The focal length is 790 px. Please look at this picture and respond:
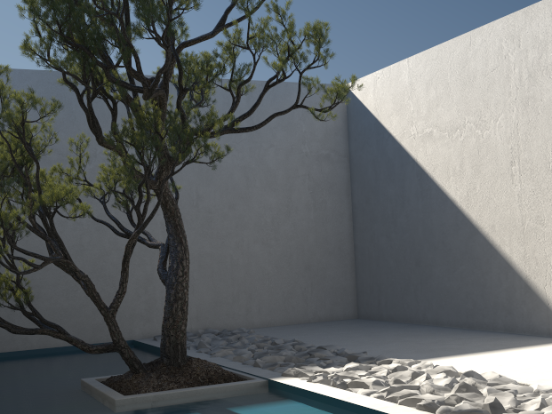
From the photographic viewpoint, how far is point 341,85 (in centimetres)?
472

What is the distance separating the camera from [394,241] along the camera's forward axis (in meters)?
8.50

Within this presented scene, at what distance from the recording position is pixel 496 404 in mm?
3669

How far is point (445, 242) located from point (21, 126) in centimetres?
463

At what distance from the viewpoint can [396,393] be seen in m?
4.16

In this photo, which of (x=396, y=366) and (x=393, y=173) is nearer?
(x=396, y=366)

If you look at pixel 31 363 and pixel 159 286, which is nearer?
pixel 31 363

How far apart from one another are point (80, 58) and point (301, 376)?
237 centimetres

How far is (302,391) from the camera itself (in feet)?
15.1

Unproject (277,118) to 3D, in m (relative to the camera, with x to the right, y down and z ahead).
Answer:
(0.02, -0.99, 8.95)

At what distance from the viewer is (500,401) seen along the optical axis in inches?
150

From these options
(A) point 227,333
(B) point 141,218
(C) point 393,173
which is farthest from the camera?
(C) point 393,173

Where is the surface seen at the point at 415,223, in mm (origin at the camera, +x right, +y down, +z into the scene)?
(1441, 173, 8145)

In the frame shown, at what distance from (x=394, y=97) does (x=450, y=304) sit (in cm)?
231

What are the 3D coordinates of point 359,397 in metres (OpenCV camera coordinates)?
(0.46, 1.04, 4.24)

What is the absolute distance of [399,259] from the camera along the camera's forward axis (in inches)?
331

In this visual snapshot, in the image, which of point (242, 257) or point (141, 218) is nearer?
point (141, 218)

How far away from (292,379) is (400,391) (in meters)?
0.96

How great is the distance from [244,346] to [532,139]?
9.86 feet

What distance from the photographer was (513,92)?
22.5ft

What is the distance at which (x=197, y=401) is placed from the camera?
183 inches

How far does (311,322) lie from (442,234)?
2.00m

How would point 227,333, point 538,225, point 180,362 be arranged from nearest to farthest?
1. point 180,362
2. point 538,225
3. point 227,333
